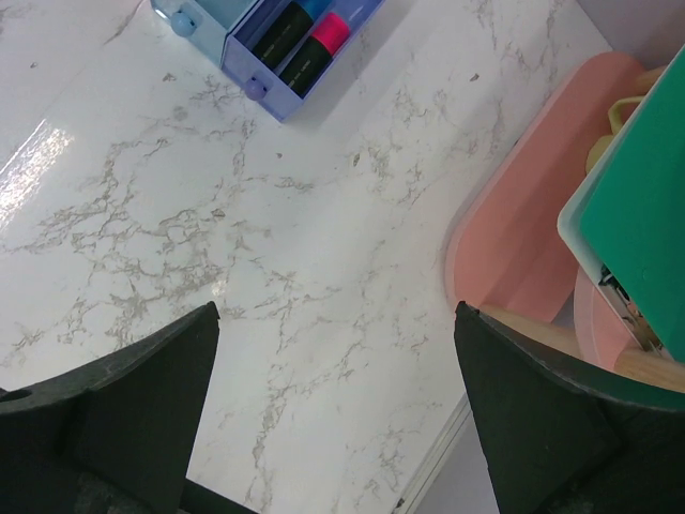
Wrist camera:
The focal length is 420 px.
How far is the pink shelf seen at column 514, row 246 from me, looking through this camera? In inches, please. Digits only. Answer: 19
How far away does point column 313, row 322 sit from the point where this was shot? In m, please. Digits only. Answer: 0.44
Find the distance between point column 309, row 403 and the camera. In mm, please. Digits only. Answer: 443
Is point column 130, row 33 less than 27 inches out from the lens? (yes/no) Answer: Yes
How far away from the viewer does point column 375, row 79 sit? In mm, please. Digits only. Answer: 437
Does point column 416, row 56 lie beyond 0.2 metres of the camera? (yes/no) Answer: Yes
